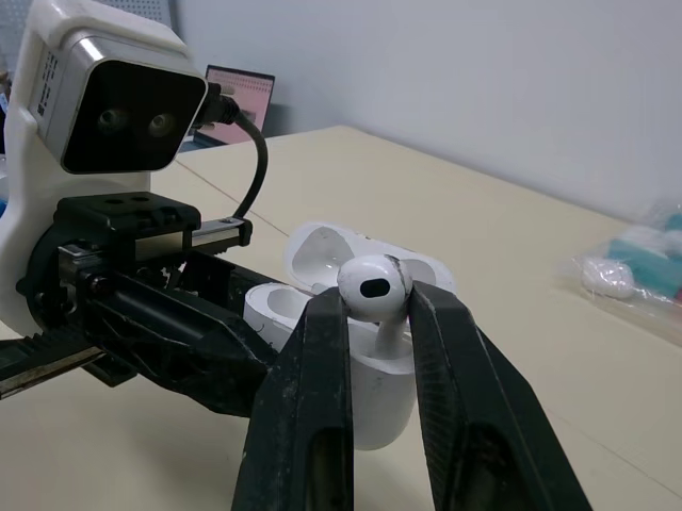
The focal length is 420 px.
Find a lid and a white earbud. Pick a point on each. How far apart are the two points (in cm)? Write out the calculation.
Lid: at (318, 249), depth ≈ 12.8 cm
White earbud: at (375, 282), depth ≈ 9.0 cm
Offset in the image plane ≈ 1.6 cm
Depth offset = 12.8 - 9.0 = 3.8 cm
Total distance = √(offset in the image plane² + depth offset²) = √(1.6² + 3.8²) = 4.1 cm
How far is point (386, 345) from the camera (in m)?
0.098
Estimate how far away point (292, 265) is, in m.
0.125
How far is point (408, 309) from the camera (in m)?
0.094
